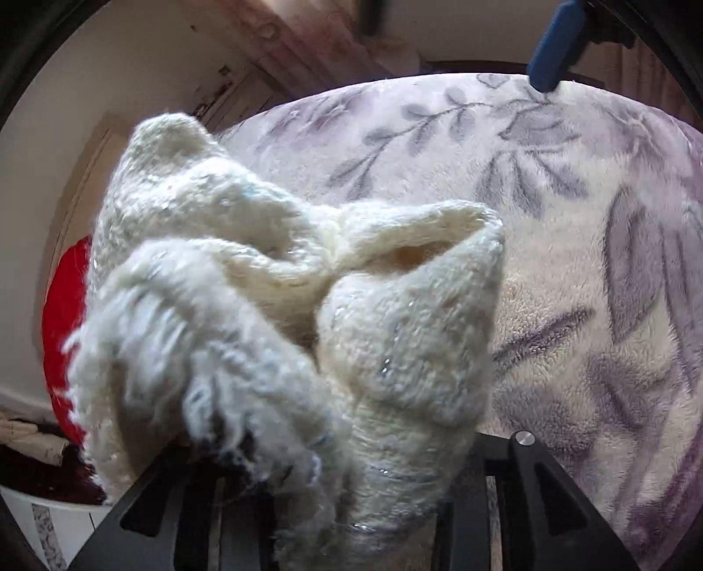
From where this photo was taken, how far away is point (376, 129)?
about 0.258 m

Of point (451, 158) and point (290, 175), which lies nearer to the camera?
point (451, 158)

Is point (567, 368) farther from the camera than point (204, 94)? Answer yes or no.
no

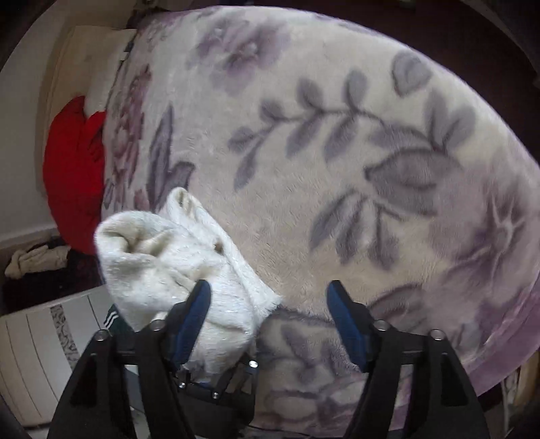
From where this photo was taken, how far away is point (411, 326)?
about 0.125 m

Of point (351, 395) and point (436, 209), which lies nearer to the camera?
point (436, 209)

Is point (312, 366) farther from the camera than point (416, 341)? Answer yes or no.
yes

